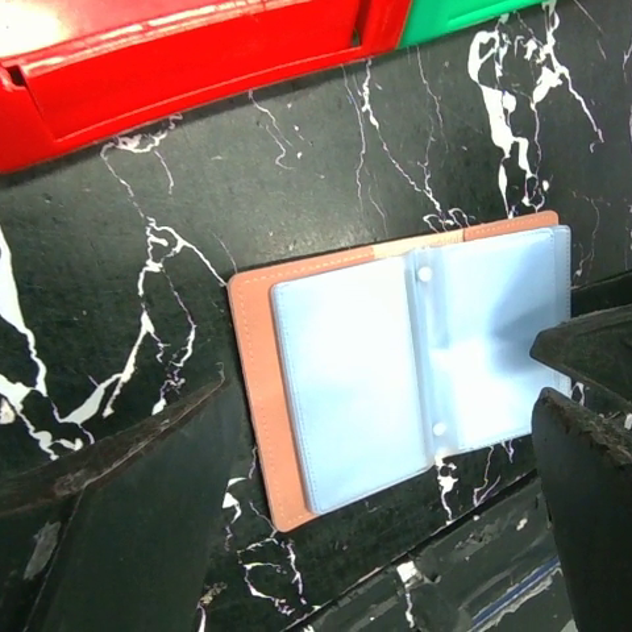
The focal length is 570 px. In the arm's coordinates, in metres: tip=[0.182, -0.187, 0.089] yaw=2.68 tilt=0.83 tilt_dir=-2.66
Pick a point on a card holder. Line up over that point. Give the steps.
Card holder: pixel (410, 328)
Where the gripper would land: (283, 334)
Error right in the image ≈ 0.053 m
Error up in the image ≈ -0.004 m
Image right, in the arm's axes = (cos(yaw), sin(yaw)) = (cos(2.68), sin(2.68)) = (-0.895, 0.445)
Image up, in the arm's axes = (-sin(yaw), cos(yaw)) = (-0.445, -0.895)
Move = error right · image right + error up · image up = 0.053 · (-0.895, 0.445) + (-0.004) · (-0.445, -0.895) = (-0.046, 0.027) m
Goal = tip + move = (0.182, -0.187) + (-0.046, 0.027) = (0.136, -0.160) m
Distance to move = √((-0.046)² + 0.027²) = 0.053 m
Lined up already (within 0.02 m)? 0.053 ≥ 0.02, so no
